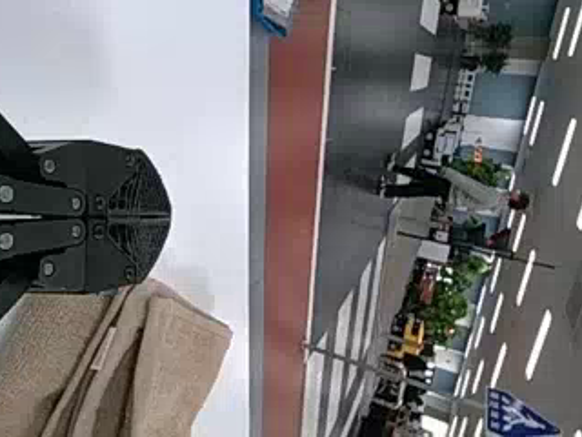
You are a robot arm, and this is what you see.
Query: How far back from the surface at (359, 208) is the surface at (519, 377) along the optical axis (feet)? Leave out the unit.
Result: 7.0
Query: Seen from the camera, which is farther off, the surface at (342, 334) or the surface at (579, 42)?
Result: surface at (579, 42)
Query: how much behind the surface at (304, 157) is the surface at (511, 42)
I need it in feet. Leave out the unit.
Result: 30.0
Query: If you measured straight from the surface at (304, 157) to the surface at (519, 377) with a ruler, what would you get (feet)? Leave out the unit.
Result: 20.5
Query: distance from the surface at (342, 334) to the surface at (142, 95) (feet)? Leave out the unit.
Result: 16.3
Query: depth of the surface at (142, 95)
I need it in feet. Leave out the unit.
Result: 1.0
